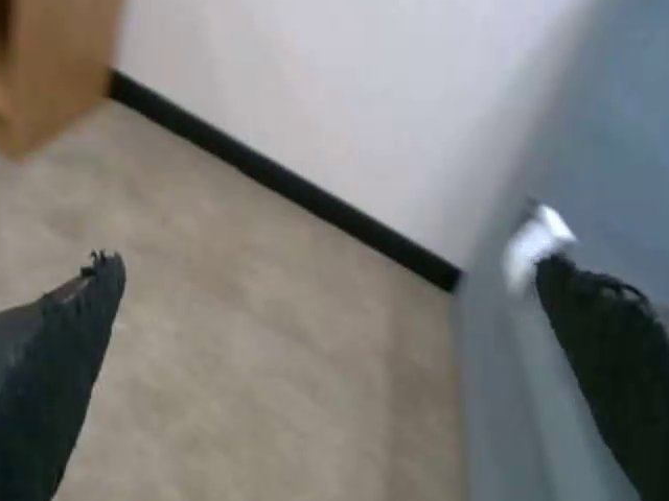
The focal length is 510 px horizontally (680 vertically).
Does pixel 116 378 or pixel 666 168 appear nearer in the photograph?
pixel 116 378

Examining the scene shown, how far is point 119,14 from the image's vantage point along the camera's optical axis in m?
1.012

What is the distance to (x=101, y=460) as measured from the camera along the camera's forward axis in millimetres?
533

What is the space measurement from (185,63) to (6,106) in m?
0.367

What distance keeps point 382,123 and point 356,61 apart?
10.6 cm

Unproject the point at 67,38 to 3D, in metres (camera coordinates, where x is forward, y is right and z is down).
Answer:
(0.854, -0.461, -0.276)

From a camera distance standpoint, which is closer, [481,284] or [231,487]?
[231,487]

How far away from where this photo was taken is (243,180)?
108.1cm

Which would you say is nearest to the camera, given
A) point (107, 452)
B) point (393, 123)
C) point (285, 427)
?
point (107, 452)

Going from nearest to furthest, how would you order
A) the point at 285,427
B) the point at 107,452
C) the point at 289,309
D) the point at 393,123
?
the point at 107,452 → the point at 285,427 → the point at 289,309 → the point at 393,123

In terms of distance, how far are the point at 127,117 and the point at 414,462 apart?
0.768m

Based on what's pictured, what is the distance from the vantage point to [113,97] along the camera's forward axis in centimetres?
107.2

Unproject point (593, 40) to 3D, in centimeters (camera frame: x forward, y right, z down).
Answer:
(90.0, 43.0, -26.4)

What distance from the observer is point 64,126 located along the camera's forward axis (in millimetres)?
918

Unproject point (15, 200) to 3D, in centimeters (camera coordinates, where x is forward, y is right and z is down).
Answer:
(74.0, -48.5, -5.7)

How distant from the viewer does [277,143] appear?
108.1 centimetres

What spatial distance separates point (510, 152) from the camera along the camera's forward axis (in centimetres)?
104.5

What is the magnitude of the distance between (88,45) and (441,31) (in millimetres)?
660

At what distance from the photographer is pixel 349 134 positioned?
106.3 cm

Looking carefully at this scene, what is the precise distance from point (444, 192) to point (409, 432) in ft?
1.422

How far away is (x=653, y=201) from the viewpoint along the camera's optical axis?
88.0cm

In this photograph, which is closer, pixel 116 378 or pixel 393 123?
pixel 116 378

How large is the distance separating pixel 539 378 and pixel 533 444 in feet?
0.203
